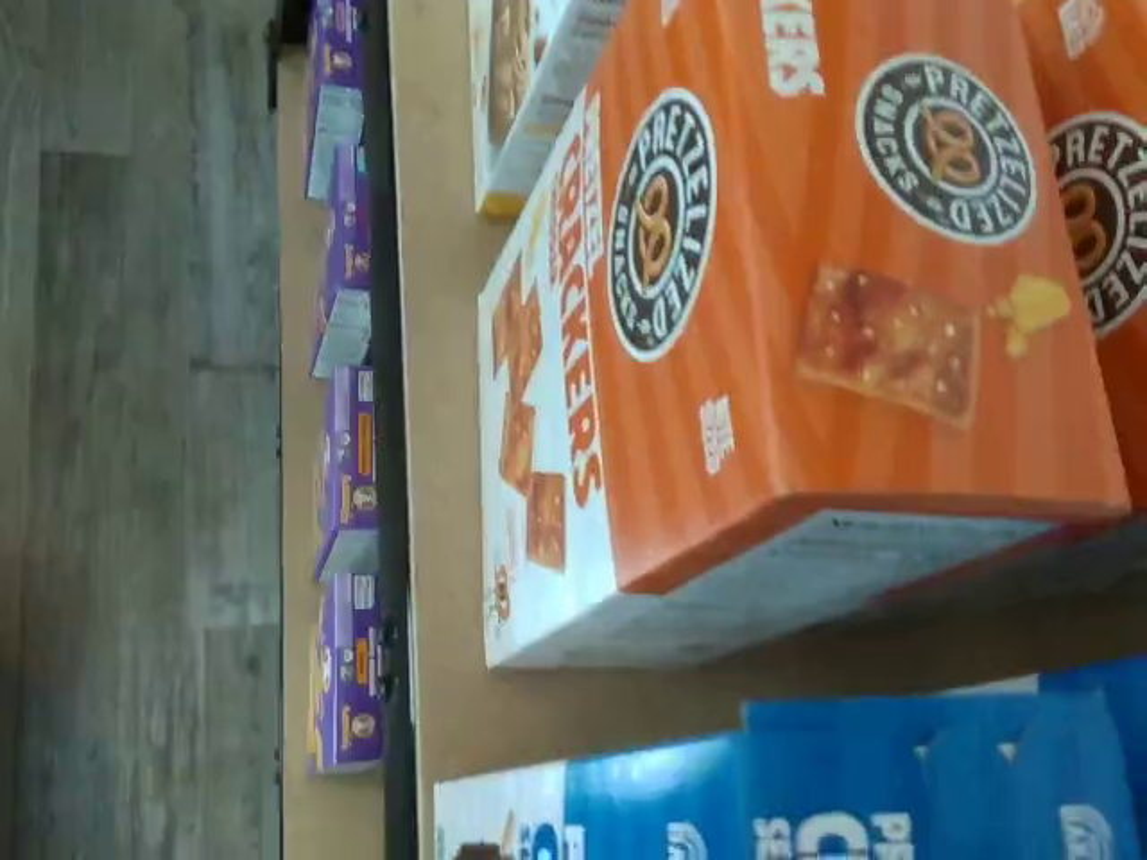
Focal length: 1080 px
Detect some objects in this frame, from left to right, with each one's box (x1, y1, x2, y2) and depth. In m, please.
1. purple box: [305, 0, 364, 201]; 0.964 m
2. purple box: [308, 573, 384, 774]; 0.775 m
3. purple box: [312, 143, 371, 378]; 0.926 m
4. purple box: [315, 366, 378, 580]; 0.824 m
5. blue cracker box: [436, 697, 1138, 860]; 0.159 m
6. white snack box: [470, 0, 625, 217]; 0.343 m
7. orange cracker box: [479, 0, 1127, 666]; 0.184 m

